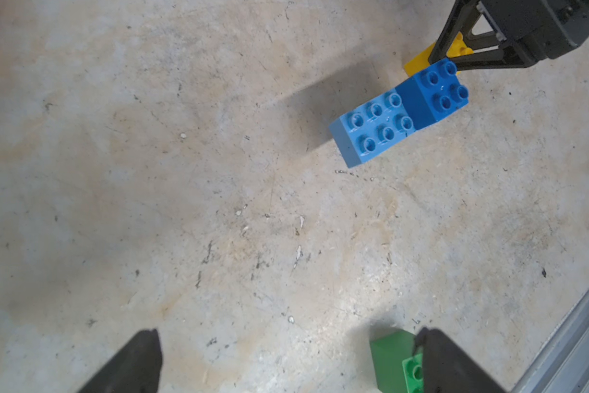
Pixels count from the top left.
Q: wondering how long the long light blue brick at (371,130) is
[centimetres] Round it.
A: ~9 centimetres
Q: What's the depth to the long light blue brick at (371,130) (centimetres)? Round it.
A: ~20 centimetres
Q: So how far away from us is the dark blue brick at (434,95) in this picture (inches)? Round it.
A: ~8 inches
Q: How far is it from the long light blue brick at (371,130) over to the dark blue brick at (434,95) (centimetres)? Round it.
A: ~4 centimetres
